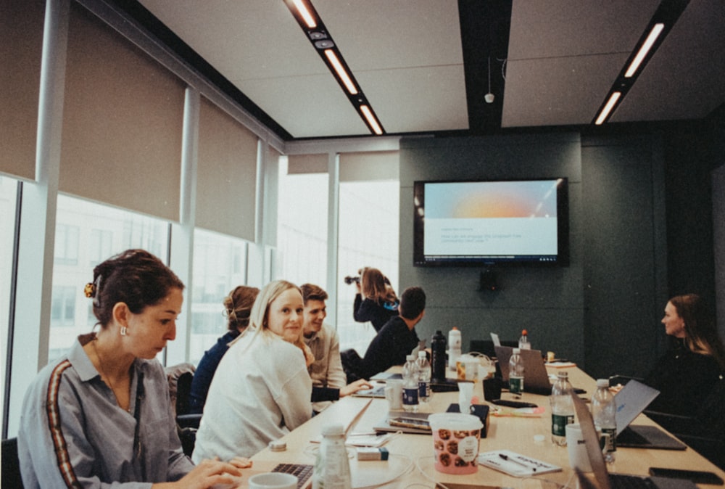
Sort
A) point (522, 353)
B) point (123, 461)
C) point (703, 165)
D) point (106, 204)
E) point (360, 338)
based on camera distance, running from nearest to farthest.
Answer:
point (123, 461), point (522, 353), point (106, 204), point (703, 165), point (360, 338)

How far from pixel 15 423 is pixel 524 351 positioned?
276 cm

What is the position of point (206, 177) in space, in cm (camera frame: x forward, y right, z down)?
(484, -140, -60)

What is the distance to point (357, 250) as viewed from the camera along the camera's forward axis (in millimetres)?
6391

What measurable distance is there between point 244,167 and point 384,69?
6.66ft

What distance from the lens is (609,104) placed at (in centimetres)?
500

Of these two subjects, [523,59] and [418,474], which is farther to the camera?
[523,59]

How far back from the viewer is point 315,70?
4367mm

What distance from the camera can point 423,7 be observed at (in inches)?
133

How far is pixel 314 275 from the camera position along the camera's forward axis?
6375 millimetres

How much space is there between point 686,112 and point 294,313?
4663mm

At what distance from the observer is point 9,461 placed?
51.7 inches

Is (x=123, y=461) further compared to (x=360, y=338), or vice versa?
(x=360, y=338)

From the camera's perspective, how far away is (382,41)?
383 centimetres

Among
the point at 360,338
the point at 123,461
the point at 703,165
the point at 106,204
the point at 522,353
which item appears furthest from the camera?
the point at 360,338

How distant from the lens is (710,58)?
406 cm

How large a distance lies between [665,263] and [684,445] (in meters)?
4.16

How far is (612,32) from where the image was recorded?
144 inches

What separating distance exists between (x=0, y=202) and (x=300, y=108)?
2.89m

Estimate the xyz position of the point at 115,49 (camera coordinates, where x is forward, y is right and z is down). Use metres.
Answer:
(3.65, -1.67, -1.32)

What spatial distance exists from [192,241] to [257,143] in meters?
1.79

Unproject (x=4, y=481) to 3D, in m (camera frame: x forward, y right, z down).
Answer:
(1.29, -0.86, 0.57)

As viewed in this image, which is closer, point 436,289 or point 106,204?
point 106,204
